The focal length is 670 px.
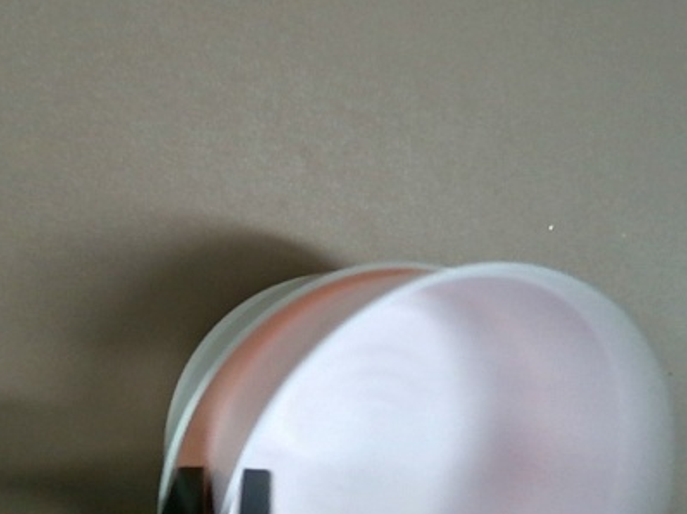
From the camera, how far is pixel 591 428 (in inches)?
7.44

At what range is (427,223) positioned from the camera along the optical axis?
220 millimetres

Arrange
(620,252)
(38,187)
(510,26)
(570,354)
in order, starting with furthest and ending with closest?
(620,252)
(510,26)
(570,354)
(38,187)

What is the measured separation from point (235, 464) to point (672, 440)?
8.16 inches

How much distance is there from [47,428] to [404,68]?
149 millimetres

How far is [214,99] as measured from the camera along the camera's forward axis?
0.186 metres

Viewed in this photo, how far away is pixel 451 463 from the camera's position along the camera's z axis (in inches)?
7.69

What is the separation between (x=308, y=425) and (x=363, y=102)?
0.097 metres

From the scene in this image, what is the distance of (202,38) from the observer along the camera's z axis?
0.597ft

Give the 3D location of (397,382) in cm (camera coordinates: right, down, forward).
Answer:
(1.5, 3.5, 18.8)

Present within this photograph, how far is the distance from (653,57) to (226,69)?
0.156 meters

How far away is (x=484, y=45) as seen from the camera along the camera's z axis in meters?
0.221

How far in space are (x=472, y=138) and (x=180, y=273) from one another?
0.104 metres

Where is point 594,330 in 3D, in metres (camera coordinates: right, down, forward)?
(0.067, 0.020, 0.187)

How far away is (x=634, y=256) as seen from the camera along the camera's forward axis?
25.9cm

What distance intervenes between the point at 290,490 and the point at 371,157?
101 millimetres

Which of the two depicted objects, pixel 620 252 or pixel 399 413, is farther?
pixel 620 252

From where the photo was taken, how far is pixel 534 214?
23.8cm

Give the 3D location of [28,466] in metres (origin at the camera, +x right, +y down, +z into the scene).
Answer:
(-0.087, 0.058, 0.174)

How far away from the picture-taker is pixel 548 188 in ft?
0.786

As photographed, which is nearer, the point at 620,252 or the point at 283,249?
the point at 283,249

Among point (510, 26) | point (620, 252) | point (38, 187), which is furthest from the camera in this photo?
point (620, 252)
